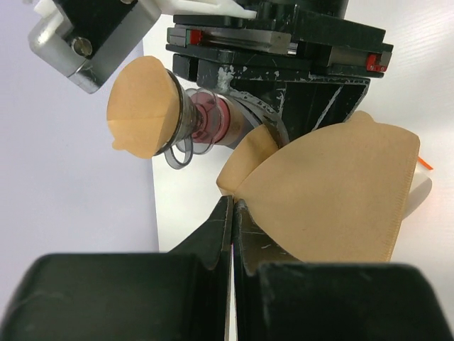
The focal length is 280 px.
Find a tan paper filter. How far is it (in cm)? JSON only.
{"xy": [328, 195], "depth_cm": 16.0}
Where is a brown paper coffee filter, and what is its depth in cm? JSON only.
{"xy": [144, 101], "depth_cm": 30.8}
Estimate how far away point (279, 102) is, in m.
0.134
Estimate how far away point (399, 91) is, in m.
0.354
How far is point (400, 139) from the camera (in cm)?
16.2
